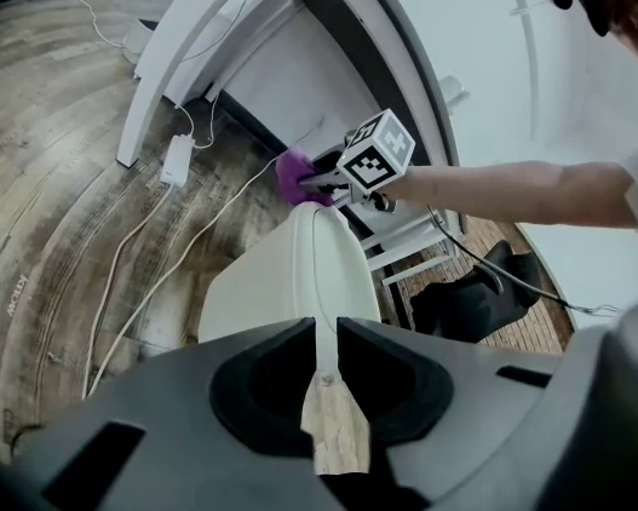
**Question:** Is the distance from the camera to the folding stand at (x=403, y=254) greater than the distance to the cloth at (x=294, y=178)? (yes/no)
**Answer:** Yes.

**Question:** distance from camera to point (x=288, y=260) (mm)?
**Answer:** About 247 mm.

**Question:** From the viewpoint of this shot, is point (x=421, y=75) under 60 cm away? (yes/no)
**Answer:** Yes.

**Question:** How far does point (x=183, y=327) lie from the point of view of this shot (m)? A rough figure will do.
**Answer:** About 0.40 m.

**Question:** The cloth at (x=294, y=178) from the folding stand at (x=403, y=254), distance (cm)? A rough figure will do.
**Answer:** About 75 cm.

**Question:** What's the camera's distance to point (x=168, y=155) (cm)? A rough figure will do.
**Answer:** About 46 cm.

